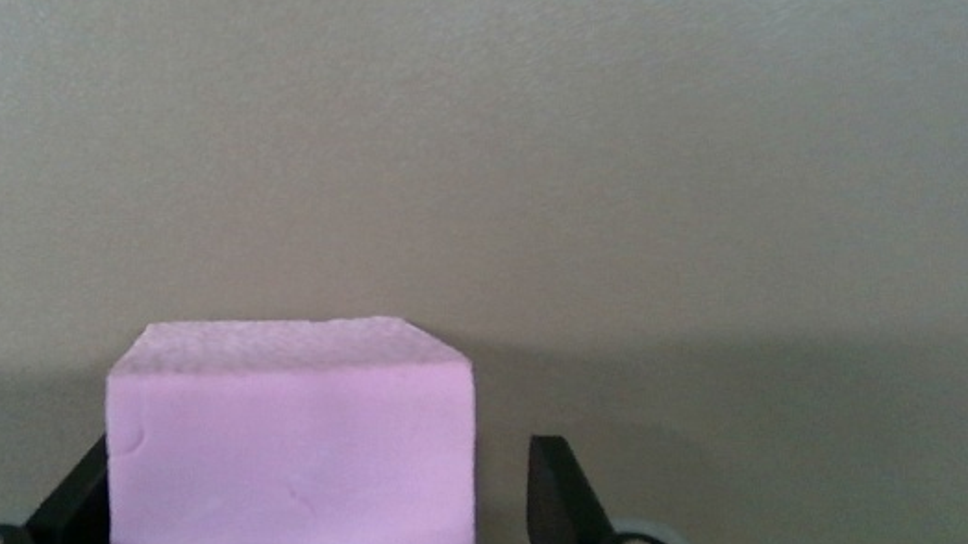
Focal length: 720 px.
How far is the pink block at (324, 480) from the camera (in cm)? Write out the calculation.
Actual size ≈ 5.9 cm
Endpoints: (110, 480), (472, 480)
Apparent size = 472 - 110 = 362 px
Depth = focal length * actual size / apparent size = 720 * 5.9 / 362 = 11.7 cm
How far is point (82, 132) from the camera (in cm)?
17.0
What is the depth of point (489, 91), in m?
0.178
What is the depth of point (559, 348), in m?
0.180
